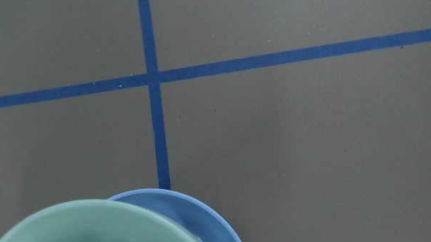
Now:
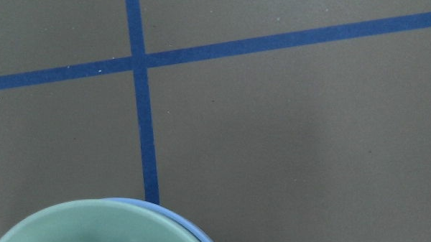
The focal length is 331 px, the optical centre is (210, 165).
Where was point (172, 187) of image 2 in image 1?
[181, 182]
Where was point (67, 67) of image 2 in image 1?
[93, 82]
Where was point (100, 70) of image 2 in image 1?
[120, 85]
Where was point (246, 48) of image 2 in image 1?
[242, 66]
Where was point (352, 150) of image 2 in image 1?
[331, 149]
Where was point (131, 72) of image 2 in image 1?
[147, 86]
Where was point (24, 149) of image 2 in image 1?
[57, 151]
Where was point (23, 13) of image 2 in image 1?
[55, 38]
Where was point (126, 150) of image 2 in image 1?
[143, 152]
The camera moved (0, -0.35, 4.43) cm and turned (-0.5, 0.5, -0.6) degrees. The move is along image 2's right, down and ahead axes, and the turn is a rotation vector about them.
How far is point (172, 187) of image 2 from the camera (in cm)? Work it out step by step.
Same point in image 1: (181, 182)
Lens distortion: small
With the camera's turn undone = (181, 182) rotated by (0.5, -0.5, 0.6) degrees = (178, 179)
Parallax in y = 179 - 187 = -8 px, too small to triangulate
Depth ≈ 22.4 cm
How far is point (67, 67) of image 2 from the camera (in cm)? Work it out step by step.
Same point in image 1: (93, 82)
Lens distortion: small
With the camera's turn undone = (93, 82) rotated by (0.5, -0.5, 0.6) degrees = (90, 77)
Parallax in x = 90 - 67 = 23 px
Pixels from centre = 90 - 210 = -120 px
Depth = (focal length × move right - pixels from centre × move ahead) / parallax = (331 × 0 - (-120) × 4.43) / 23 = (0 - (-531.6)) / 23 = 531.6 / 23 = 23.1 cm
